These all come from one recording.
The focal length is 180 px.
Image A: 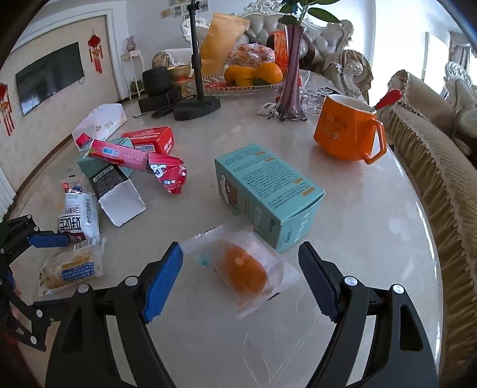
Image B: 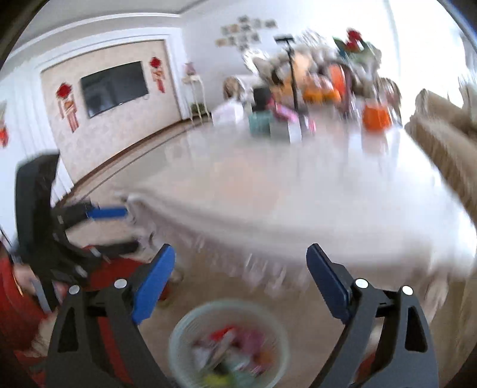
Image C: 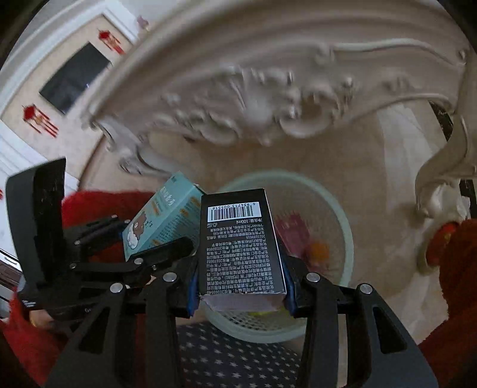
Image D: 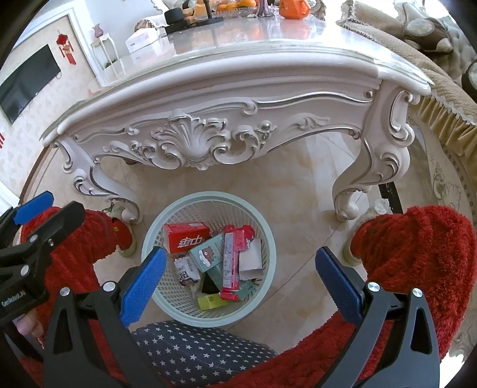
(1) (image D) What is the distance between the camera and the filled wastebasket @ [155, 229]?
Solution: Roughly 13.3 inches from the viewpoint.
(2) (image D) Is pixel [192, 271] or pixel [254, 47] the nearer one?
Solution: Pretty sure it's pixel [254, 47].
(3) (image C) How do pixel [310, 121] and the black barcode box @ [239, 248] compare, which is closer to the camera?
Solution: That would be the black barcode box @ [239, 248].
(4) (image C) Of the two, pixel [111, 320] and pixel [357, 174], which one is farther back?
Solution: Pixel [357, 174] is further.
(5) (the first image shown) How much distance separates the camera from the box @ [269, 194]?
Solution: Roughly 4.9 inches.
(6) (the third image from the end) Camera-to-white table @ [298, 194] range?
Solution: Around 9.4 inches.
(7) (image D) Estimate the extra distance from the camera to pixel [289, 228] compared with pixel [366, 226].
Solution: Estimated 5.1 inches.
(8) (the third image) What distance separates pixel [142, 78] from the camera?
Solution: Close to 6.5 inches.
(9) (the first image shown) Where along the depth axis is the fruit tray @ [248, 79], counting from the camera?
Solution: It's about 16.6 inches away.
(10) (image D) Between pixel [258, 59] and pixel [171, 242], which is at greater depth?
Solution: It's pixel [171, 242].
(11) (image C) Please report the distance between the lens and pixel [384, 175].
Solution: 15.7 inches.
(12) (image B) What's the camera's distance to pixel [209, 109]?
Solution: Depth: 137.6 inches.
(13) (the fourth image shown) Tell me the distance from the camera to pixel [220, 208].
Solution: Pixel [220, 208] sits about 14.9 inches away.
